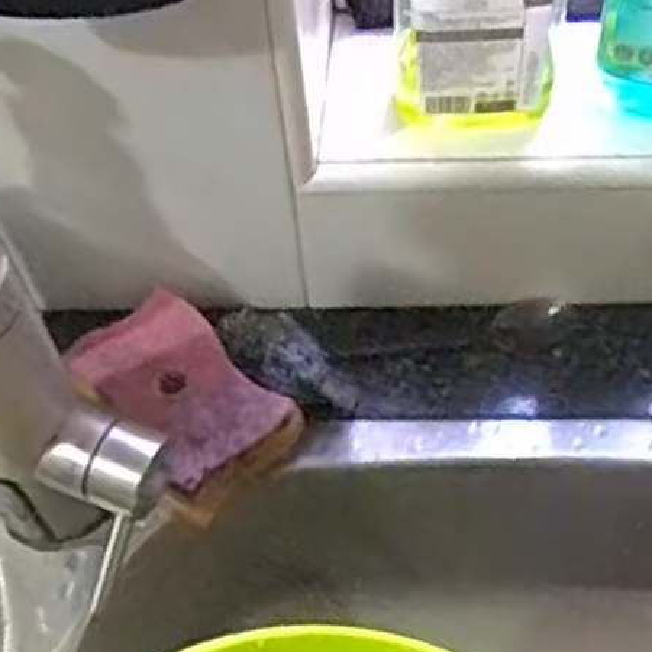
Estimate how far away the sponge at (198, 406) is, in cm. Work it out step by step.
Edge pixels: (120, 319), (253, 478)
True size ≈ 10.8 cm
Apparent size = √((253 − 120)² + (478 − 319)²) = 207 px
Focal length ≈ 1040 px
Depth = focal length × true size / apparent size = 1040 × 10.8 / 207 = 54.3 cm
